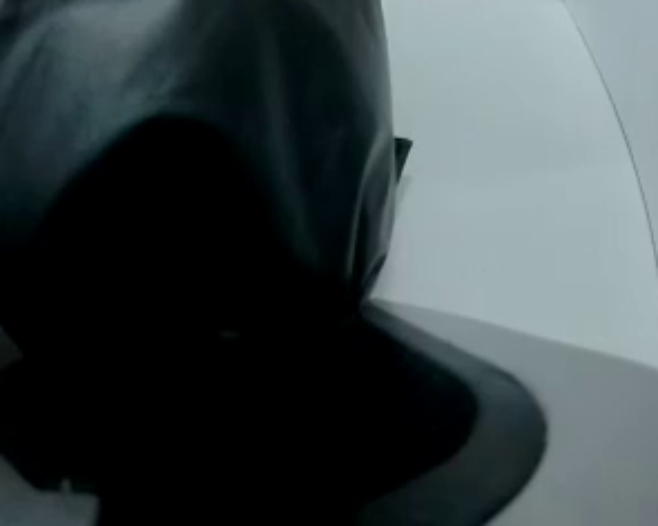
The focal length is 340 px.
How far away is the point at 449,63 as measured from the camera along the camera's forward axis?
147 mm

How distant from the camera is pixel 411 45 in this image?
0.477ft

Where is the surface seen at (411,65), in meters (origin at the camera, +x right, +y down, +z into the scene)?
(0.044, -0.090, 0.145)

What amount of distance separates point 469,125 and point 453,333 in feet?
0.304

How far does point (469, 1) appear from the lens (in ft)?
0.489

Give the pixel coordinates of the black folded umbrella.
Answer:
[166, 105]

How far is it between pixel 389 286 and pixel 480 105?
0.307ft

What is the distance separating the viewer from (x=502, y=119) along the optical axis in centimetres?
14.9

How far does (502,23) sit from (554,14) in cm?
4.2

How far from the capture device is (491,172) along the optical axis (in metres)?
0.147

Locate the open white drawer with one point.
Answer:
(538, 170)

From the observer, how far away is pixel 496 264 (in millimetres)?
146

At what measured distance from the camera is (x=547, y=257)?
148 mm

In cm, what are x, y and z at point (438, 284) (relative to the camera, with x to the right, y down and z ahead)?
(4.4, 1.0, 14.4)

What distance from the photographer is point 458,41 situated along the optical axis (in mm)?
148

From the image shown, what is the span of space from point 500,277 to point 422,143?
6.5 centimetres
